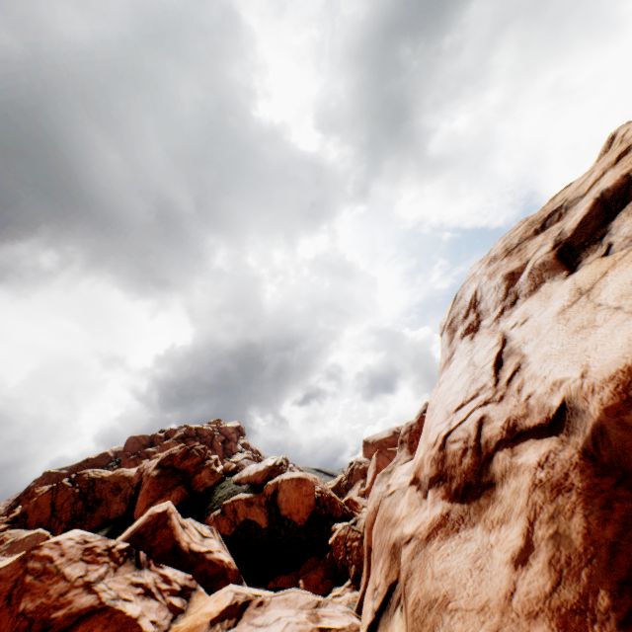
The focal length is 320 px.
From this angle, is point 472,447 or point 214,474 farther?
point 214,474

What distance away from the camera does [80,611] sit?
10.9 m

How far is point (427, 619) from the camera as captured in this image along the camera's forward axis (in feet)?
16.3

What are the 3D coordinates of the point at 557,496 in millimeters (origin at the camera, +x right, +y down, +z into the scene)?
(3328, 2484, 4355)

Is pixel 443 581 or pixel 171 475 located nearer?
pixel 443 581

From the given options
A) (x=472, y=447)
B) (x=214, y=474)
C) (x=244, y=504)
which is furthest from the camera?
(x=214, y=474)

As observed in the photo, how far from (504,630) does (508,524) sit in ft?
4.50

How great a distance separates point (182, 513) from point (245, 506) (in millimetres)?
12524

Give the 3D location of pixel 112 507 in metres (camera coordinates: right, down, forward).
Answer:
(-35.61, 33.37, 55.19)

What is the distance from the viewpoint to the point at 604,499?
3994mm

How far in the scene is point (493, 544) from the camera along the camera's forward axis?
513cm

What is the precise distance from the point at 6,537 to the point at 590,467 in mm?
55876

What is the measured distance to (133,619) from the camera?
11.1m

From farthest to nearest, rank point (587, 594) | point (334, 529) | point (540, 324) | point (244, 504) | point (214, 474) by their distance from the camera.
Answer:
point (214, 474) > point (244, 504) > point (334, 529) > point (540, 324) > point (587, 594)

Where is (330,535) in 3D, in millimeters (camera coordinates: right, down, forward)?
(1507, 23119, 33250)

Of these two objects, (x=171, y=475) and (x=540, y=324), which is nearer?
(x=540, y=324)

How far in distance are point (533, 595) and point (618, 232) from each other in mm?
7523

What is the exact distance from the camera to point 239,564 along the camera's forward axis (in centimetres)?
3275

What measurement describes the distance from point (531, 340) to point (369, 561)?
1115cm

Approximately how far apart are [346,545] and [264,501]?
12.4 metres

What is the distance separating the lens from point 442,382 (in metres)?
11.4

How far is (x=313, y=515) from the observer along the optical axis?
1406 inches

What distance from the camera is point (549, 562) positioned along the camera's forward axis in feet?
13.4
